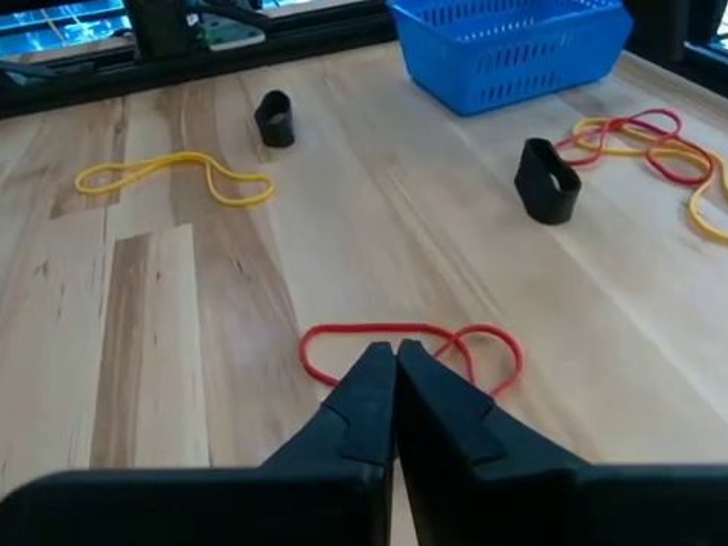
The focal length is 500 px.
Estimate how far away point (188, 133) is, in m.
0.373
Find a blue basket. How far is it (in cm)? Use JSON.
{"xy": [497, 53], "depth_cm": 31.7}
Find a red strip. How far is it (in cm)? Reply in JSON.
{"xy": [360, 328], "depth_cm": 21.8}
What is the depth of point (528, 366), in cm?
19.7
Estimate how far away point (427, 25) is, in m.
0.338
